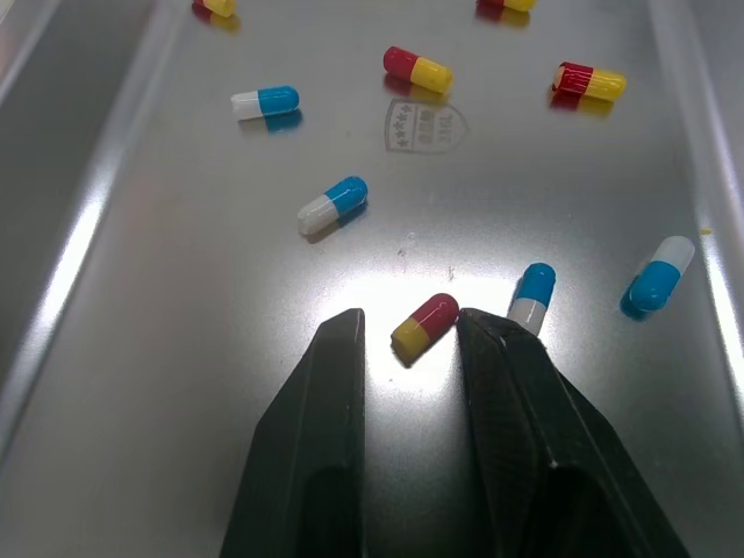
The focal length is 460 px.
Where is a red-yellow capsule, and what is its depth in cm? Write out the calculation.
Position in the image: (424, 327)
Edges: (395, 354), (455, 300)
Apparent size = √((455 - 395)² + (354 - 300)²) = 81 px
Physical size ≈ 1.8 cm
Depth = focal length · physical size / apparent size = 460 · 1.8 / 81 = 10.2 cm
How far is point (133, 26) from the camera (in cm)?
14.6
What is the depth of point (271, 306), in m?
0.107
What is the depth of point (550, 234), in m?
0.113
